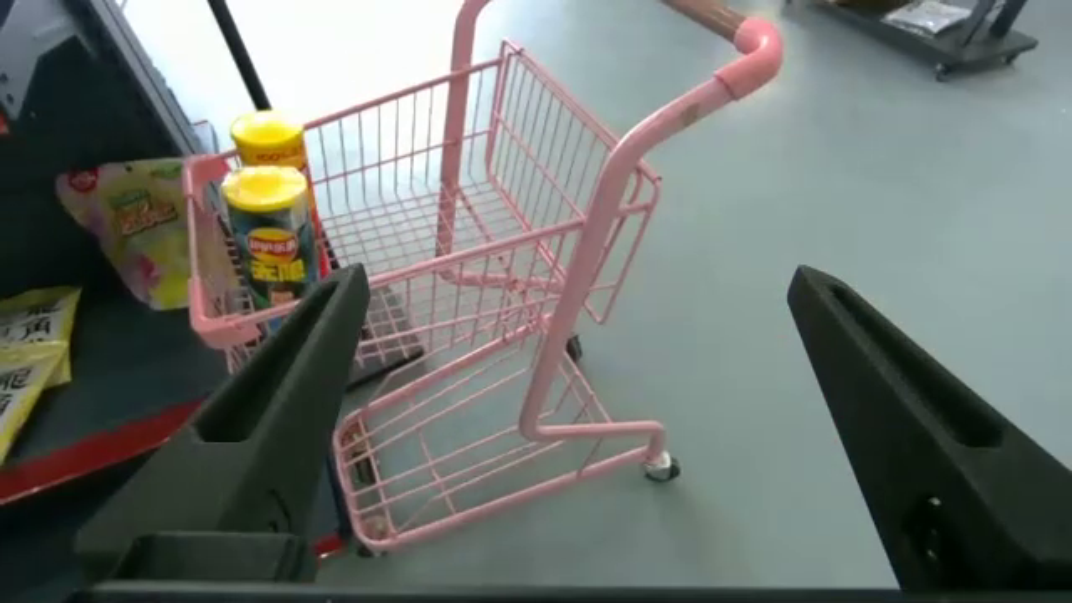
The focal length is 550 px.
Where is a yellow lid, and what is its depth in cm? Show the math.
Position in the image: (265, 186)
Opposite edges: (223, 189), (305, 189)
Size in pixels = 305 - 223 = 82 px
True size ~ 6.8 cm
Distance from the camera = focal length * true size / size in pixels = 550 * 6.8 / 82 = 45.6 cm
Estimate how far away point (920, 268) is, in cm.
160.6
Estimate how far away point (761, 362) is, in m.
1.376
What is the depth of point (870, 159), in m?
1.937
